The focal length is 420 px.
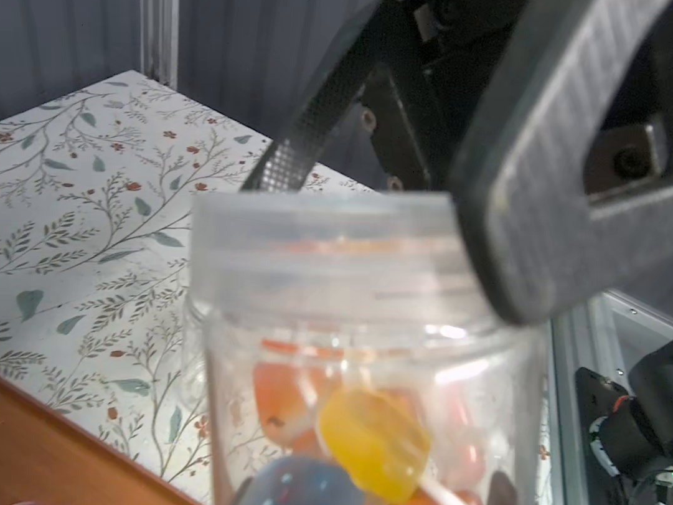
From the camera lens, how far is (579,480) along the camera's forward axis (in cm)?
39.8

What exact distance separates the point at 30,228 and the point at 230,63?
38.5 centimetres

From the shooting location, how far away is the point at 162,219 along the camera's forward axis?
485 mm

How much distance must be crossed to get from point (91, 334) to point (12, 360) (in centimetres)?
5.3

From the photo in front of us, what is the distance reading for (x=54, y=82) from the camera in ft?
1.882

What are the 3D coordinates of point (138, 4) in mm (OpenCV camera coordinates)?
(-286, -339, 645)

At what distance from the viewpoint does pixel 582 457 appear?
0.417 metres

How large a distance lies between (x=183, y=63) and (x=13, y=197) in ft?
1.204

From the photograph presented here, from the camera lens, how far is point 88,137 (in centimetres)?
54.2

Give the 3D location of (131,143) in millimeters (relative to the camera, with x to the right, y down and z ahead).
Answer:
(-256, -128, 555)

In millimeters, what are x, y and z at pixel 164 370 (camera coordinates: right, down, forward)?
(-144, 95, 368)

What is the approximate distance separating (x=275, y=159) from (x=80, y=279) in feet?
1.245

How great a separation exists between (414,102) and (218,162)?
507 mm

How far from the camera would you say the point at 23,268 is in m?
0.397

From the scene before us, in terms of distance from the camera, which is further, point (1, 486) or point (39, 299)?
point (39, 299)

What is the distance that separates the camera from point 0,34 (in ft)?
1.600

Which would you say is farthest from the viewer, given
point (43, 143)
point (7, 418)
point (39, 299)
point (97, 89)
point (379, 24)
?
point (97, 89)

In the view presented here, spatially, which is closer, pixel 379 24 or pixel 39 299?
pixel 379 24

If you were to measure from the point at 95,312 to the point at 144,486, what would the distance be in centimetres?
15.5

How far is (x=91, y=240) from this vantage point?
0.438m

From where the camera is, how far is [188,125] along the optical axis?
2.030 ft

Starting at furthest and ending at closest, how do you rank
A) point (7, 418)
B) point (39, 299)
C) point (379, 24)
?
1. point (39, 299)
2. point (7, 418)
3. point (379, 24)

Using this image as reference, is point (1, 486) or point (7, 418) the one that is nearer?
point (1, 486)
